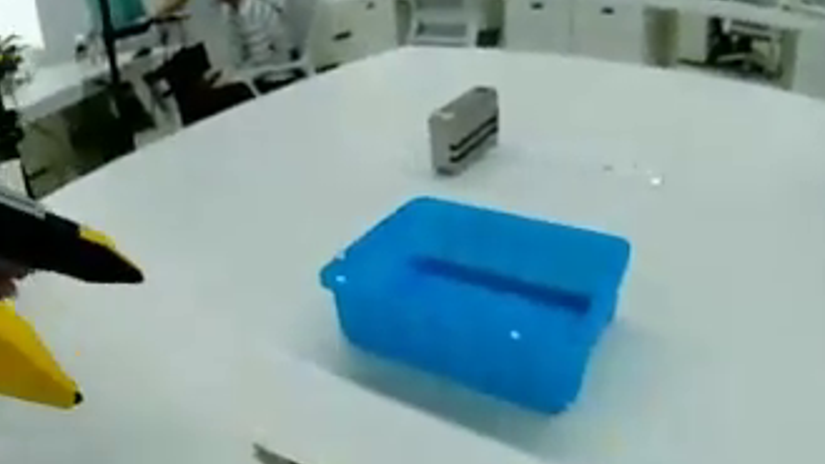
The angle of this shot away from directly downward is 60 deg.
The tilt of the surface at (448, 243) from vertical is 11 deg.
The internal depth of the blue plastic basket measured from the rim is 4.9cm.
